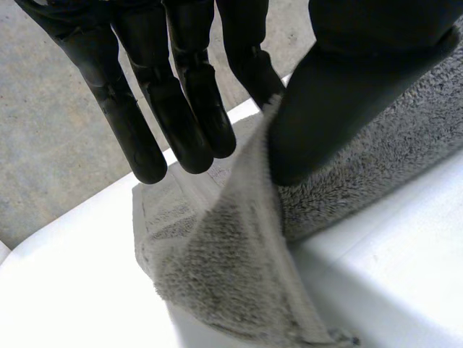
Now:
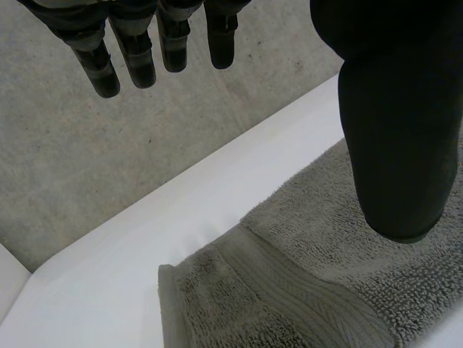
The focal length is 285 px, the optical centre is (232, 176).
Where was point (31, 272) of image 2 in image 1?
[11, 249]
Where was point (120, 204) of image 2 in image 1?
[105, 179]
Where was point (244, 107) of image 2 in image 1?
[235, 80]
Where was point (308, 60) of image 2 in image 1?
[302, 32]
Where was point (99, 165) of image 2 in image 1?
[82, 138]
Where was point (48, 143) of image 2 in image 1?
[26, 114]
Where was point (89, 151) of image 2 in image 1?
[70, 123]
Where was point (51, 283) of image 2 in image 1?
[30, 258]
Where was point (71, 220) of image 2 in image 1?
[53, 195]
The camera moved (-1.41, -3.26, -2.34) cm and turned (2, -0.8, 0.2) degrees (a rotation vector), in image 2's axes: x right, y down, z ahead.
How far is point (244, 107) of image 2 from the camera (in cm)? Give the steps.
Same point in image 1: (235, 80)
Lens distortion: small
Without the rotation = (235, 80) rotated by (-2, 0.8, -0.2) degrees = (239, 91)
Parallax in y = 91 - 107 = -16 px
Pixels from centre = 91 - 176 = -85 px
Depth = (focal length * move down - pixels from centre * move ahead) / parallax = (285 * (-3.26) - (-85) * (-2.34)) / (-16) = (-929.1 - 198.9) / (-16) = -1128 / (-16) = 70.5 cm
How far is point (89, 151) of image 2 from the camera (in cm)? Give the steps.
Same point in image 1: (70, 123)
Lens distortion: small
Without the rotation = (70, 123) rotated by (-2, 0.8, -0.2) degrees = (76, 134)
Parallax in y = 134 - 151 = -17 px
Pixels from centre = 134 - 176 = -42 px
Depth = (focal length * move down - pixels from centre * move ahead) / parallax = (285 * (-3.26) - (-42) * (-2.34)) / (-17) = (-929.1 - 98.28) / (-17) = -1027.38 / (-17) = 60.4 cm
